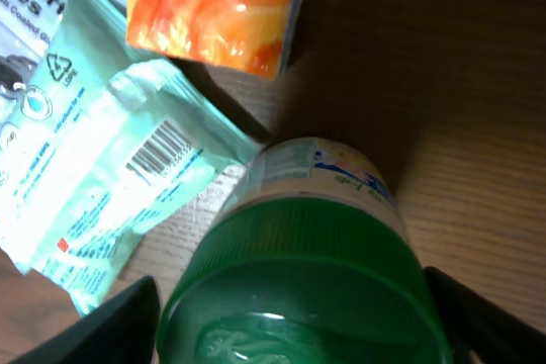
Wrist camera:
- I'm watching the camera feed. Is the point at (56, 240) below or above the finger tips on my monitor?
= Above
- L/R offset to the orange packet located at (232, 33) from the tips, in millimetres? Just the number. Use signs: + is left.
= 15
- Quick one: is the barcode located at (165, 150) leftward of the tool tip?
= Yes
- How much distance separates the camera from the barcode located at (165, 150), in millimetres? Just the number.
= 121
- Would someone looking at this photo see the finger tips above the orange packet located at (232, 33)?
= No
